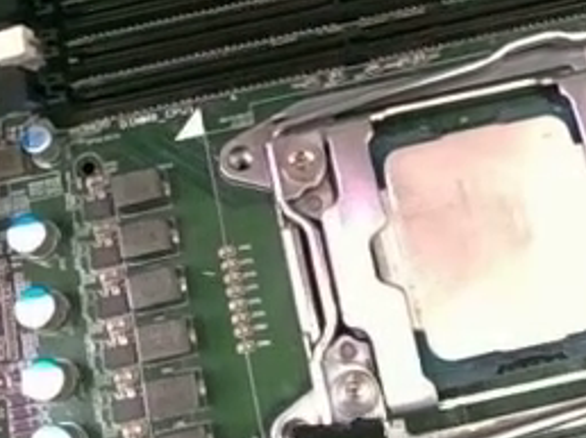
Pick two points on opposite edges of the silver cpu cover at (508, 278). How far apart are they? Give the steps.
True span ≈ 7.4 cm
Opposite edges: (456, 69), (546, 430)
Span in pixels = sqrt((546 - 456)^2 + (430 - 69)^2) = 372 px
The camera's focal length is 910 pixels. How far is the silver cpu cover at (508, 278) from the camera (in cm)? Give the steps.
Distance from the camera = focal length * true span / span in pixels = 910 * 7.4 / 372 = 18.1 cm
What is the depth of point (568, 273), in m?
0.172
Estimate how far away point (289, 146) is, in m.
0.185
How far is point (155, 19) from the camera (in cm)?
20.1
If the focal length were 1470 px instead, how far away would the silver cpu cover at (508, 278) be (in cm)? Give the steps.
Distance from the camera = focal length * true span / span in pixels = 1470 * 7.4 / 372 = 29.2 cm
